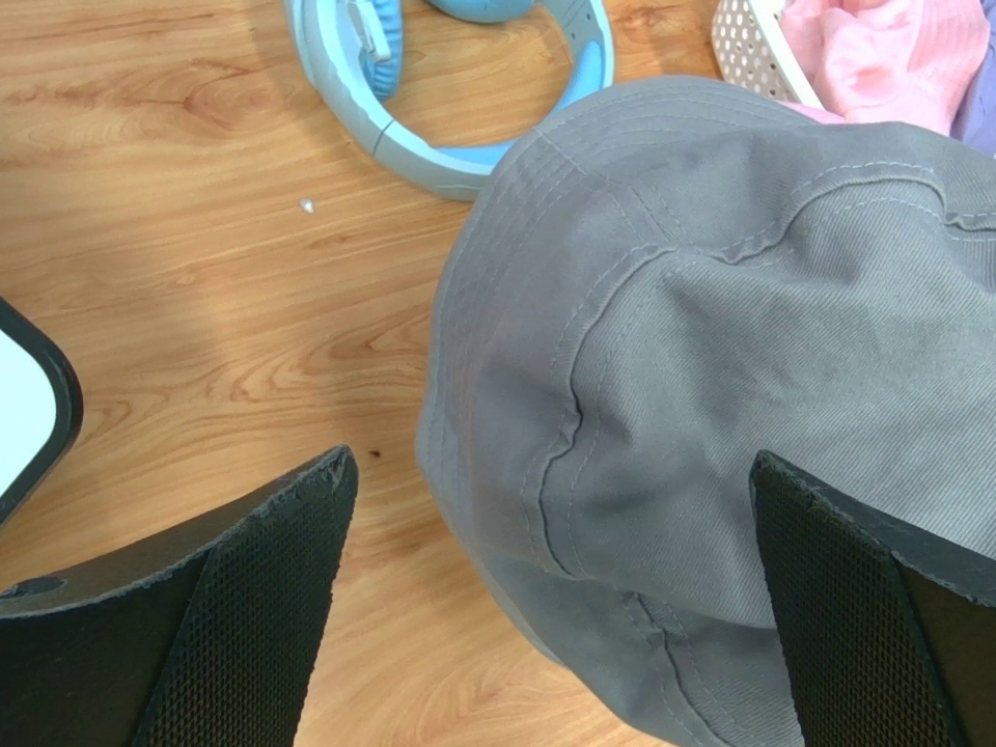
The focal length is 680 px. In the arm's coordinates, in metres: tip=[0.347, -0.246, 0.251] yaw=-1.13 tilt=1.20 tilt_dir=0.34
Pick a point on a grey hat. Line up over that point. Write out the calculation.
Grey hat: pixel (865, 346)
Where the gripper would land: (447, 544)
Gap right in the image ~ 0.064 m
Gap up in the image ~ 0.025 m
Image right, in the arm's axes = (cos(yaw), sin(yaw)) = (cos(-1.13), sin(-1.13)) = (0.427, -0.904)
Image up, in the arm's axes = (-sin(yaw), cos(yaw)) = (0.904, 0.427)
Move = gap right * image right + gap up * image up = 0.064 * (0.427, -0.904) + 0.025 * (0.904, 0.427) = (0.050, -0.047) m
New position = tip + move = (0.347, -0.246) + (0.050, -0.047) = (0.397, -0.293) m
Distance to move = sqrt(0.050**2 + (-0.047)**2) = 0.069 m
Lined up already (within 0.02 m)? 0.069 >= 0.02, so no
